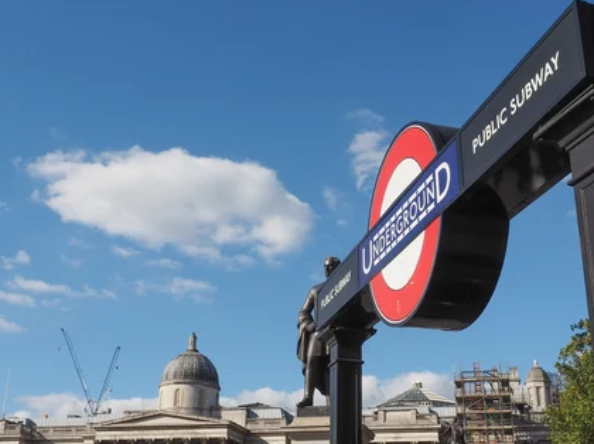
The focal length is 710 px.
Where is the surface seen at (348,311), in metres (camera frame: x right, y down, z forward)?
(0.52, 0.91, 7.07)

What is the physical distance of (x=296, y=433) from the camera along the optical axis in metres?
14.0

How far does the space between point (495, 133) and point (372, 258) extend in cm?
223

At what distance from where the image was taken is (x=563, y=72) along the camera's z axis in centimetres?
346

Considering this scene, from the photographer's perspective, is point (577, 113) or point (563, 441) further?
point (563, 441)

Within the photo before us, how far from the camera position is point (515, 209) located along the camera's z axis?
4.73 m

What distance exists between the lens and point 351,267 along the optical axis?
22.1 feet

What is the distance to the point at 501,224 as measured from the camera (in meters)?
4.74

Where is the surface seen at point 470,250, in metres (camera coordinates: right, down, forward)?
(1.19, 0.20, 4.83)

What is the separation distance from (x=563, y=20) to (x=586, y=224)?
1.02m

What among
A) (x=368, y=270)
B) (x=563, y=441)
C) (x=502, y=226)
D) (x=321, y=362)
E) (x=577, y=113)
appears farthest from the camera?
(x=563, y=441)

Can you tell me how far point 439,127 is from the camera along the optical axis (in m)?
5.26

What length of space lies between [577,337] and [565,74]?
97.5 feet

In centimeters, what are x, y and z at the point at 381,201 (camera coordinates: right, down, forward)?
(76, -18, 634)

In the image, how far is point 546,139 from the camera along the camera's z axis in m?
3.64

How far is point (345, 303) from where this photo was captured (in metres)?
6.83

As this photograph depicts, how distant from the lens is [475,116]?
14.3 ft

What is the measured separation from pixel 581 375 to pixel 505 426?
142ft

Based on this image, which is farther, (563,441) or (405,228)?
(563,441)

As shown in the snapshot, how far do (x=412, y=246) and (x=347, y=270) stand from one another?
171 centimetres

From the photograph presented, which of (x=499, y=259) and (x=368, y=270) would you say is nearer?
(x=499, y=259)

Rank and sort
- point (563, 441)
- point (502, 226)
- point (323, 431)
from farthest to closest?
point (563, 441) > point (323, 431) > point (502, 226)

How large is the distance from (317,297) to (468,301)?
124 inches
